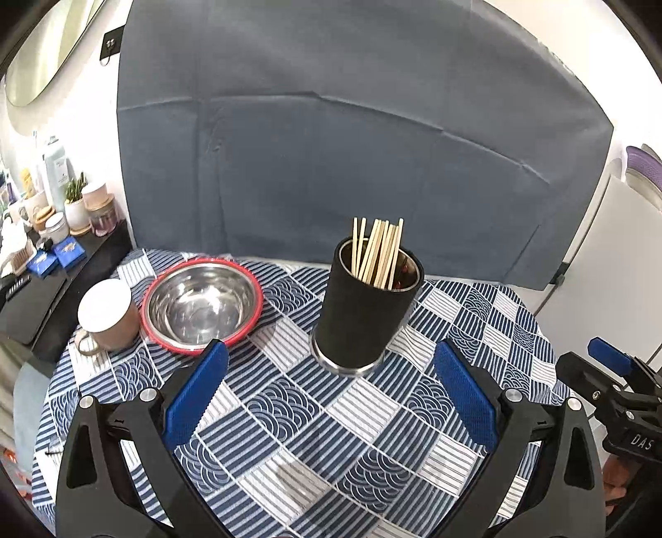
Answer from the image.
Could you tell me how far apart the surface at [420, 344] and the surface at [250, 162] really are? A rough figure will do. Write numbers in words.
Answer:
Four hundred nineteen millimetres
By how much does the camera's distance to the surface at [225, 243] exceed its distance to the surface at [420, 344]? A rough figure will do. Write numbers in words.
Answer:
Sixty-five millimetres
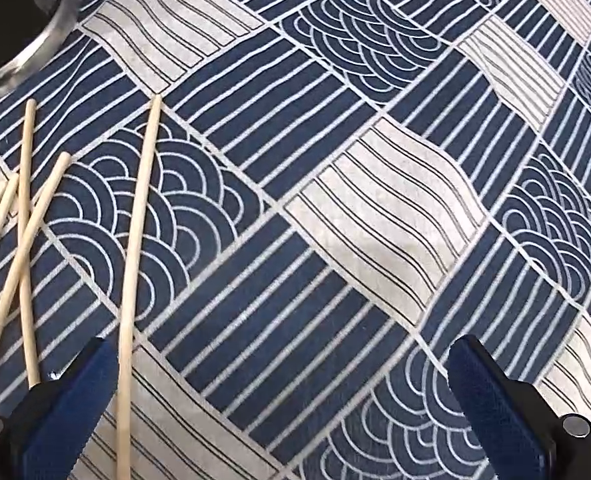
Could you tell me how far apart the surface at [56, 177] and the surface at [405, 475] really are? A rough figure will do. Write numbers in words.
Answer:
One hundred ninety millimetres
